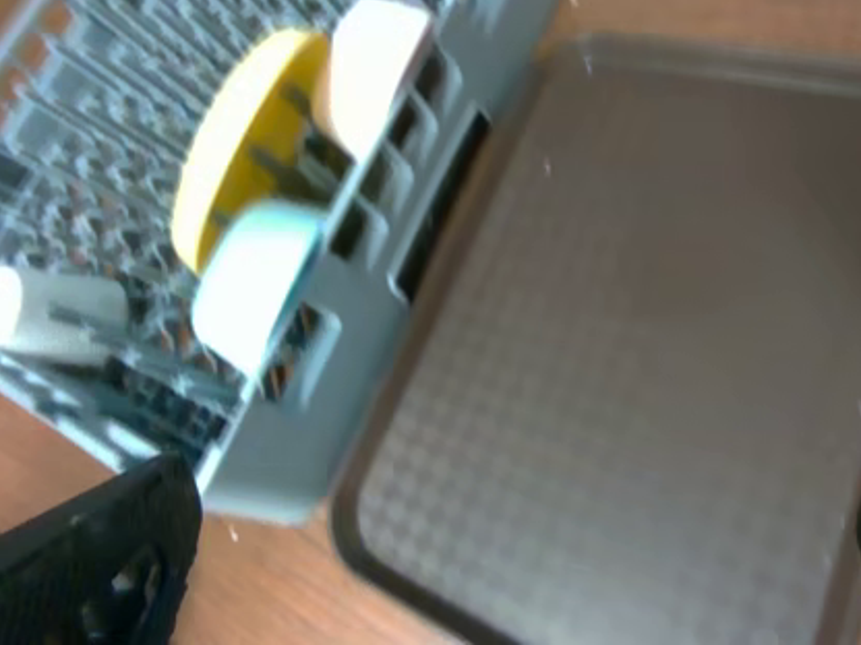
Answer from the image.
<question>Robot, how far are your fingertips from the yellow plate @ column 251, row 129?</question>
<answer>0.359 meters.</answer>
